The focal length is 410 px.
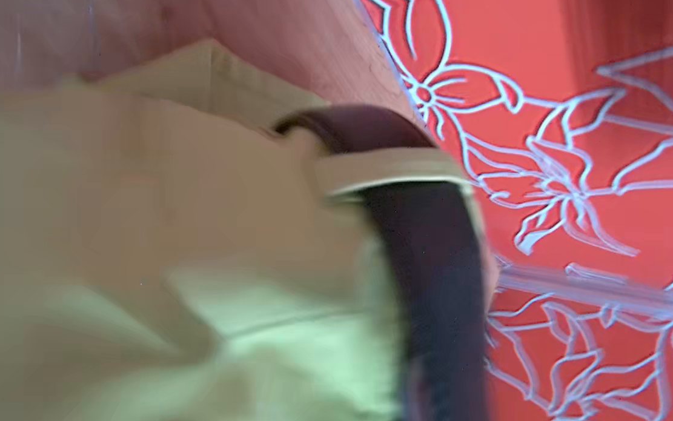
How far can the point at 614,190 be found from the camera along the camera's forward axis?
0.518 metres

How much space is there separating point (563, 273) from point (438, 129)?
40.3cm

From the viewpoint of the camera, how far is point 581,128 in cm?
45.7

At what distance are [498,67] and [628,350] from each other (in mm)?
527

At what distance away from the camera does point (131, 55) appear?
0.245 meters

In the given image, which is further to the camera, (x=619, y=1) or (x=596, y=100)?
(x=596, y=100)

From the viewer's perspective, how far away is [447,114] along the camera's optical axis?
52.1 centimetres

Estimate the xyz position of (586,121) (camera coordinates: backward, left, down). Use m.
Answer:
(-0.446, -0.272, -0.090)

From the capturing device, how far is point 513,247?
736 mm

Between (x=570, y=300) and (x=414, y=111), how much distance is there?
496 mm

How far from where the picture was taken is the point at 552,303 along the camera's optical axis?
76.1 cm

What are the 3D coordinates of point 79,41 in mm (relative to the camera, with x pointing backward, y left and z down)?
(-224, 138, -85)

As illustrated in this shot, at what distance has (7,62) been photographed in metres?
0.201

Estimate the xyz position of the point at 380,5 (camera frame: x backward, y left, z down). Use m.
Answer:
(-0.423, -0.045, -0.194)

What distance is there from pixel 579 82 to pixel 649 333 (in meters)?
0.479

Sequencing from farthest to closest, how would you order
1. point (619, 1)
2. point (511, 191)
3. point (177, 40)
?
point (511, 191) > point (619, 1) > point (177, 40)

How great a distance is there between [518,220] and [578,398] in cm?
29.8

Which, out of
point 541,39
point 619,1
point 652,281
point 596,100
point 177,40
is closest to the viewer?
point 177,40

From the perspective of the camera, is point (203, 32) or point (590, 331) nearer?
point (203, 32)

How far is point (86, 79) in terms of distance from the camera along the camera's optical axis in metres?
0.228

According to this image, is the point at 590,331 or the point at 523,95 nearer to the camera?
the point at 523,95

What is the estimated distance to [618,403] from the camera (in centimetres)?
62.9

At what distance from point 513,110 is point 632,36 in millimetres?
135
